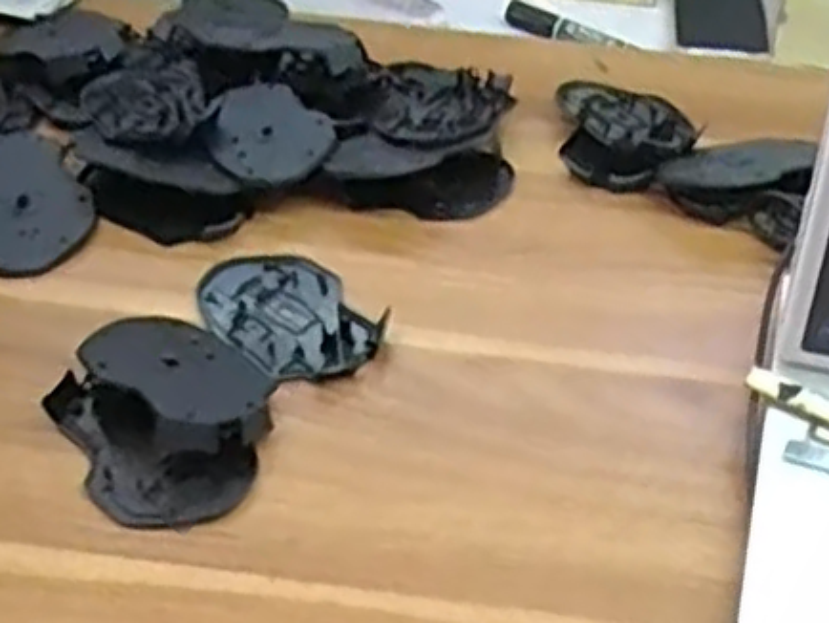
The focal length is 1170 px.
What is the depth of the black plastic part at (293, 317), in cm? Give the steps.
Edges: (213, 265), (367, 362)
Actual span ≈ 9.9 cm
Span in pixels = √((367 − 213)² + (362 − 265)²) = 182 px
Distance from the camera = focal length × actual span / span in pixels = 1170 × 9.9 / 182 = 63.6 cm
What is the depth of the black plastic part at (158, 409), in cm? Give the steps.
Edges: (44, 409), (270, 409)
Actual span ≈ 11.1 cm
Span in pixels = 270 − 44 = 226 px
Distance from the camera = focal length × actual span / span in pixels = 1170 × 11.1 / 226 = 57.5 cm
